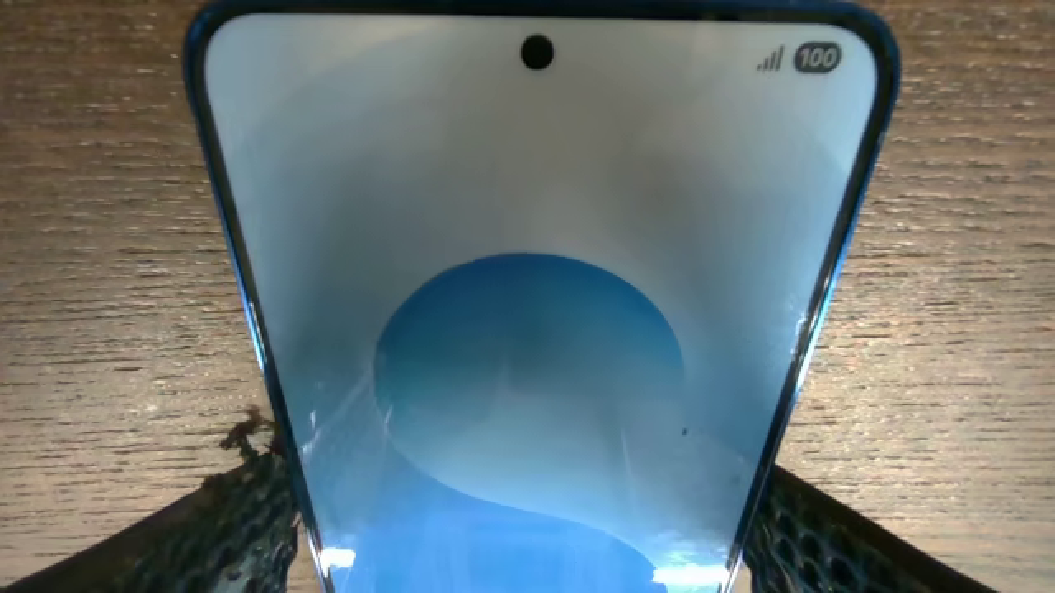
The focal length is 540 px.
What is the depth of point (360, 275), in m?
0.067
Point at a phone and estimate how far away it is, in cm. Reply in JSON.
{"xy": [539, 183], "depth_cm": 6.1}
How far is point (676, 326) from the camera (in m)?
0.070
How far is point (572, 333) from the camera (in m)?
0.071
